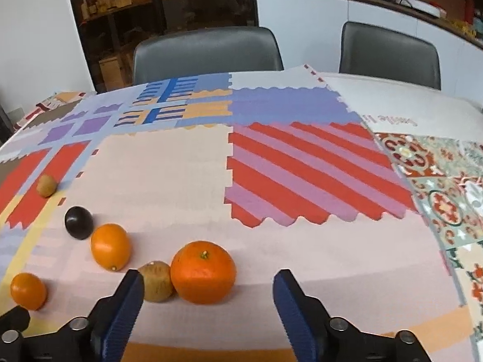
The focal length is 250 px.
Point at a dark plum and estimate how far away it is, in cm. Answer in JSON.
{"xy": [78, 223], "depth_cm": 20.1}
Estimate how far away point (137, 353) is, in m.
0.14
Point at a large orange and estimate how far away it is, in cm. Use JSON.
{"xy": [204, 272], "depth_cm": 14.1}
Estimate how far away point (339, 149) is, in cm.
26.2
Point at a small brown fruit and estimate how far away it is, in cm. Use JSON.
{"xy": [46, 185], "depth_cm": 25.7}
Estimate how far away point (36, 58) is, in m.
1.21
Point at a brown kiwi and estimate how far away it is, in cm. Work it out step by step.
Pixel: (156, 280)
Opposite edges: (152, 261), (161, 302)
Size in the image = √((161 - 152)² + (302 - 261)²) = 42 px
Actual size ≈ 2.7 cm
Distance = focal length · actual size / size in the image = 250 · 2.7 / 42 = 16.1 cm
